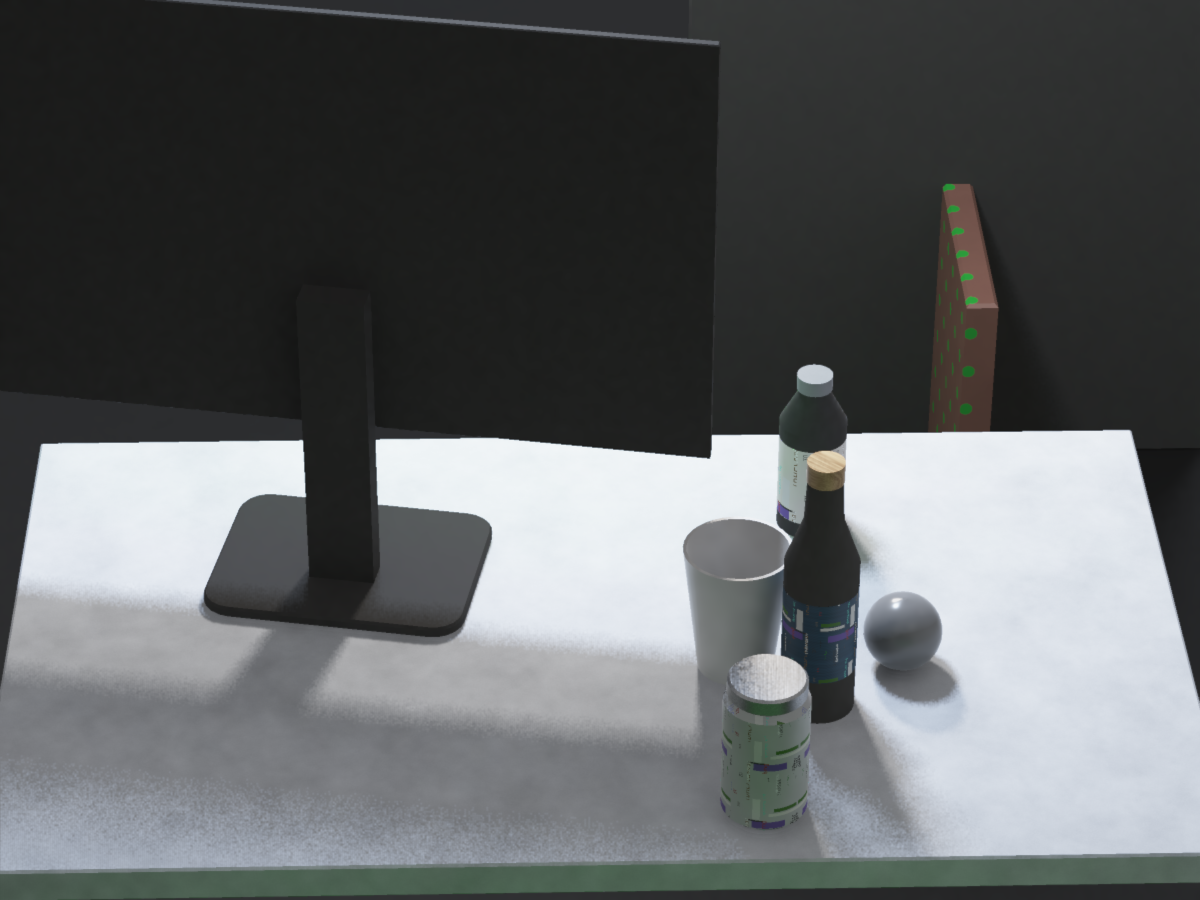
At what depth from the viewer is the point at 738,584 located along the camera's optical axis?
3.07 meters

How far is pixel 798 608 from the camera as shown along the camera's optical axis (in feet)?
9.99

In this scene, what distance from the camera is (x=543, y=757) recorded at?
3.06 metres

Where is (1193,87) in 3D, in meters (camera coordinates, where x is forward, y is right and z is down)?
(4.557, 0.693, -0.424)

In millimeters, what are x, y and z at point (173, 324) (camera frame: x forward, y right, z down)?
(3161, -346, -102)

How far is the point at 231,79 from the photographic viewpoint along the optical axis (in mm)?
3025

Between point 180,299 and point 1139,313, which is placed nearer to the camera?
point 180,299

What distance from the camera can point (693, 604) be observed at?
3.11 metres

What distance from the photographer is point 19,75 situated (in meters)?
3.06

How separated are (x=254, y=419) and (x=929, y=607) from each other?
1.90m

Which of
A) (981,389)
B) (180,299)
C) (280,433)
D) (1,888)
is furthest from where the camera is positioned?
(280,433)

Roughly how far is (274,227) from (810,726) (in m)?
0.58

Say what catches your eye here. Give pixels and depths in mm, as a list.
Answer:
- monitor (359, 257): 3096 mm
- jar (765, 742): 2934 mm

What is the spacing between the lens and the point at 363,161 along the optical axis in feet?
9.99

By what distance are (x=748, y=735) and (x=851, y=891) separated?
4.083 ft

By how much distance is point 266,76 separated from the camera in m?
3.02

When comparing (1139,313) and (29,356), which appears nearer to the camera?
(29,356)

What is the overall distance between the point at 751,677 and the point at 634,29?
2.94 meters
